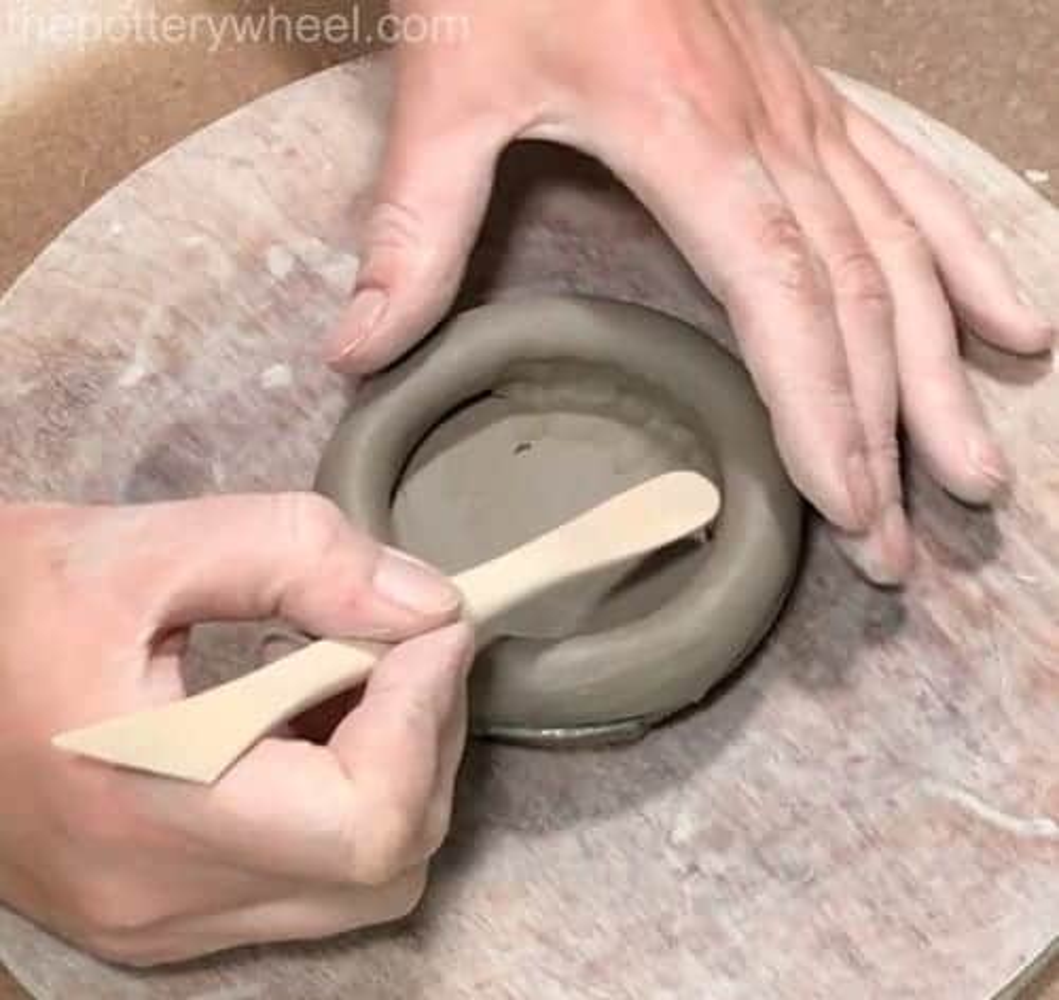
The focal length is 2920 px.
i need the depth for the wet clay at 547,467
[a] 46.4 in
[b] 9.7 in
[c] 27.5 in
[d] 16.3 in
[c]
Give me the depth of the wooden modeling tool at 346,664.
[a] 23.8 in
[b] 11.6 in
[a]
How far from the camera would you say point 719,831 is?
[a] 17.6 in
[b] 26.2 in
[b]
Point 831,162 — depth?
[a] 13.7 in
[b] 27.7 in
[b]
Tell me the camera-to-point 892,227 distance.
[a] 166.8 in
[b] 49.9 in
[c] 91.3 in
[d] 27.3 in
[d]
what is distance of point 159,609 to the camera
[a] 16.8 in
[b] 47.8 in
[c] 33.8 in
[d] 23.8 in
[d]
